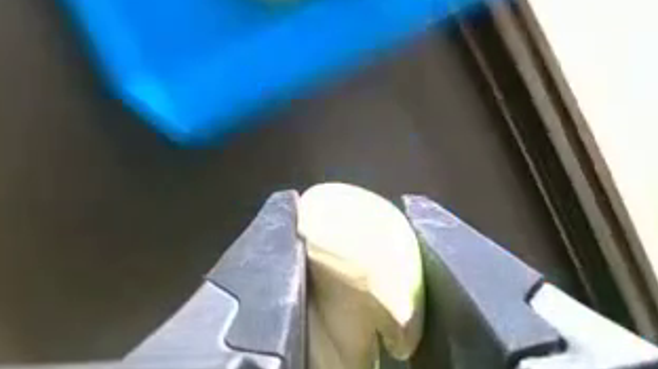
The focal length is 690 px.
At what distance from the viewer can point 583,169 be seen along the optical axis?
28.2cm

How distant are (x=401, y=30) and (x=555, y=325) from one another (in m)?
0.153

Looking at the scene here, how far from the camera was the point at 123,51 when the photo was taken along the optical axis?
175 millimetres

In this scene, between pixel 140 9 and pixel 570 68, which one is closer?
pixel 140 9

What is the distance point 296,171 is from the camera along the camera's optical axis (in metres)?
0.251

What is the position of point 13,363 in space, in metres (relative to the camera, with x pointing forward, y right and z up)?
(0.217, -0.099, -0.056)

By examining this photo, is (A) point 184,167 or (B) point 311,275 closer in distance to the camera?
(B) point 311,275

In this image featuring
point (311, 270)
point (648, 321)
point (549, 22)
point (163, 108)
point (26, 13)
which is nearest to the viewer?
point (311, 270)

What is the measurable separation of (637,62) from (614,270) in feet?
4.333

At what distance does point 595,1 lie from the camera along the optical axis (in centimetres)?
139.4

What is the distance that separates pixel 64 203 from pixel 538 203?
0.187 metres

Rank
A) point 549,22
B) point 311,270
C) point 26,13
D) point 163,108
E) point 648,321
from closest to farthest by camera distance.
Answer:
point 311,270 → point 163,108 → point 26,13 → point 549,22 → point 648,321

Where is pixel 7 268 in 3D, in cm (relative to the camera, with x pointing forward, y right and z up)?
(21.5, -10.1, -2.6)

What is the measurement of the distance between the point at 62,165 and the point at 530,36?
0.179m

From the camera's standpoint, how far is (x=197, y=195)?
0.238m

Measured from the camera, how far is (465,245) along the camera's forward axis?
8.7 cm

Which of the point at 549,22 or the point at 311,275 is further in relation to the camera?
the point at 549,22

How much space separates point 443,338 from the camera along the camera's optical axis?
0.082 meters

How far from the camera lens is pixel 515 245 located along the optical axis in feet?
0.946

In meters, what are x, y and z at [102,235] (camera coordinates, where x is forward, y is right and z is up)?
(0.226, -0.075, -0.016)

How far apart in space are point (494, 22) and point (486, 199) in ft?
0.233

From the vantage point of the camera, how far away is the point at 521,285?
0.076 metres

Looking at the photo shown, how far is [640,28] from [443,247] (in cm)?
155.1
